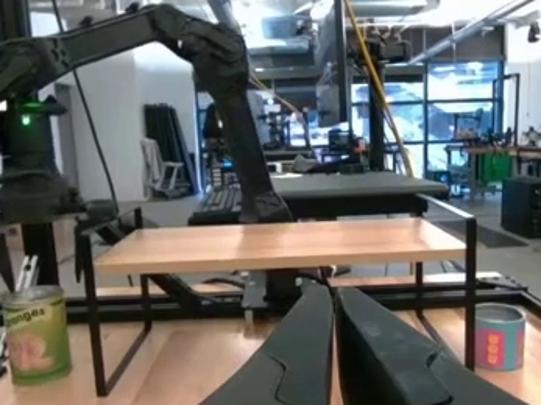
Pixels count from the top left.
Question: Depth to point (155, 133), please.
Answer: 5.67 m

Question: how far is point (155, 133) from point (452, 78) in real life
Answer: 3.31 m

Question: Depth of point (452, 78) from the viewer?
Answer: 5.48 m

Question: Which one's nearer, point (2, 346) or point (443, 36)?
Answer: point (2, 346)

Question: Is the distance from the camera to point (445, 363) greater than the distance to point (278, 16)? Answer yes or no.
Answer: no

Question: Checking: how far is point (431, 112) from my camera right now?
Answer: 5.55 m

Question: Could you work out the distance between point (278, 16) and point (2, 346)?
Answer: 4.86 m

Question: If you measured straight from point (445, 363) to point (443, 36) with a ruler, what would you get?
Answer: 5.99 m

